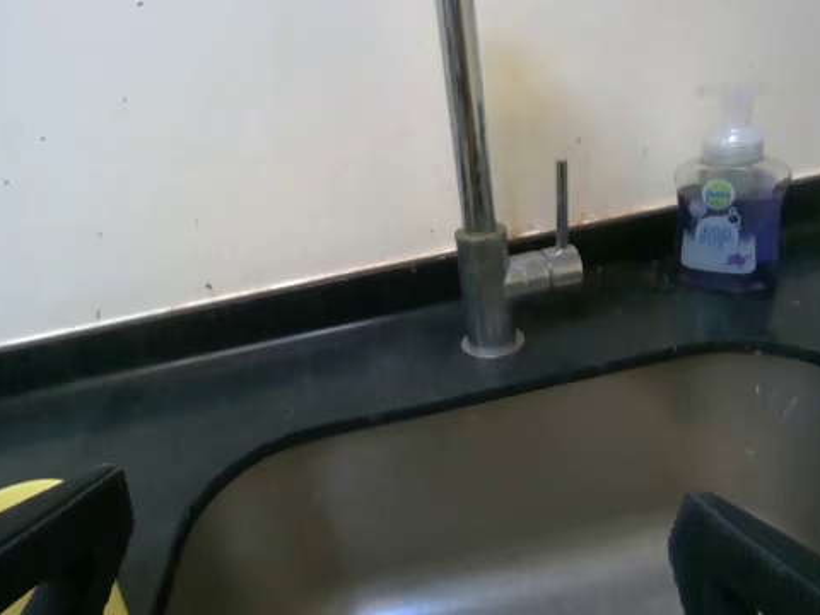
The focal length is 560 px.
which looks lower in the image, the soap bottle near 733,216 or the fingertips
the fingertips
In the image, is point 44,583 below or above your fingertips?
below
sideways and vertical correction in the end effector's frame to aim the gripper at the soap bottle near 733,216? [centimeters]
right: 25.4; down: 6.6
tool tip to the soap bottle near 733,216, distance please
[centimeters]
43.8
